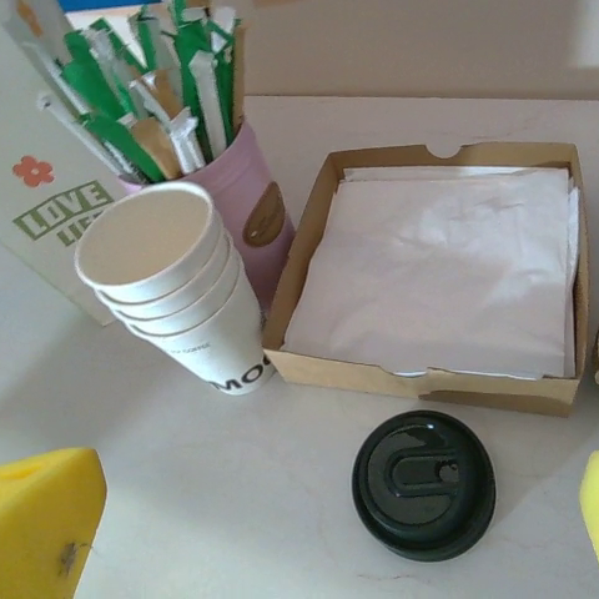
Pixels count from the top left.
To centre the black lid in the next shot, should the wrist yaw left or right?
right
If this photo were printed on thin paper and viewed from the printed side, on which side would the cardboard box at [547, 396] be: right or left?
right
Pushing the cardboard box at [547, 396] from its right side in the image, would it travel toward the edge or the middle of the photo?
the middle
